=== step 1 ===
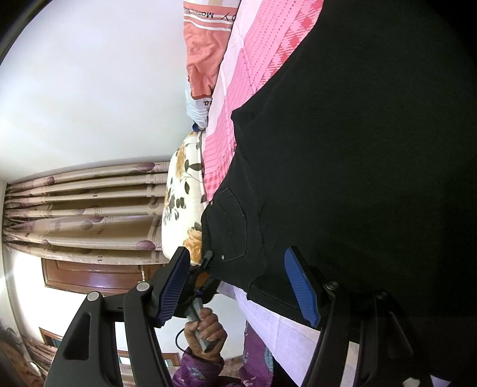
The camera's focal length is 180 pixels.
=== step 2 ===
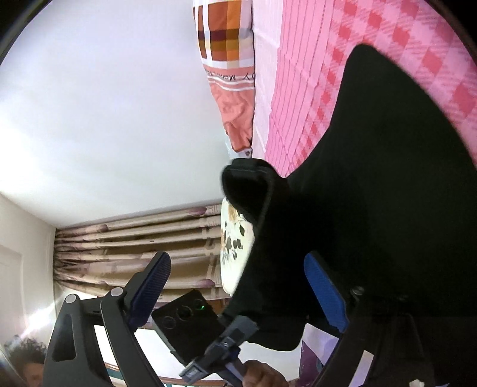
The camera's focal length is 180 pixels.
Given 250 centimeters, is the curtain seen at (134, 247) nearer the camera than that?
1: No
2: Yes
2
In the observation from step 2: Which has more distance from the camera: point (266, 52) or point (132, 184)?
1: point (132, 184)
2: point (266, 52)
1
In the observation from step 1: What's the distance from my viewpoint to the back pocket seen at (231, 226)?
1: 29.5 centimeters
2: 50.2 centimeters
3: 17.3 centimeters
1
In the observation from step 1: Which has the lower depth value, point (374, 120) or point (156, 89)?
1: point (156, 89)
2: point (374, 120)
2
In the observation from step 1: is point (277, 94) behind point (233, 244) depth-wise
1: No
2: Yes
1
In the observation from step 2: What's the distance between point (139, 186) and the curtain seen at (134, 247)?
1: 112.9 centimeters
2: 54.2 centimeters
2
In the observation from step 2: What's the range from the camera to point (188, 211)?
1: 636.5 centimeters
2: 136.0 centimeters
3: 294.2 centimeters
2
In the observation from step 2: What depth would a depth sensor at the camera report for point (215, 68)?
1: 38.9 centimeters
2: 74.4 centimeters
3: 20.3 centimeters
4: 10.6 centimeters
1
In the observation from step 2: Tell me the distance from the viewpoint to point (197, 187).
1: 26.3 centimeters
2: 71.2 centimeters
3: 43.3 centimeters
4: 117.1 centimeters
4
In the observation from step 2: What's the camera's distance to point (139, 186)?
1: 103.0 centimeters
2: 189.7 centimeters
1
